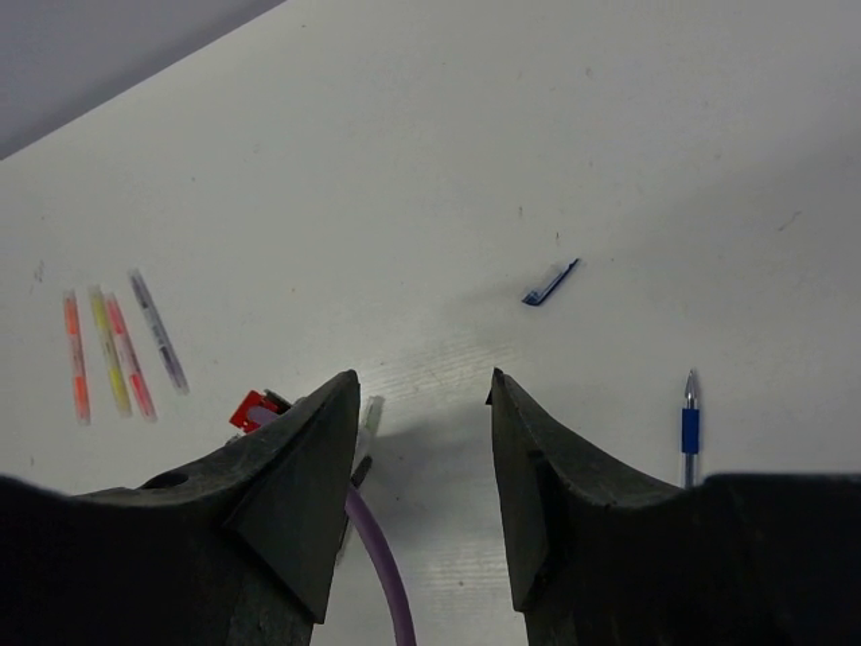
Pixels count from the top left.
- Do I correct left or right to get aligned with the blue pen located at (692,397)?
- right
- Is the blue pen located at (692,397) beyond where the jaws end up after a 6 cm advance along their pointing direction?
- yes
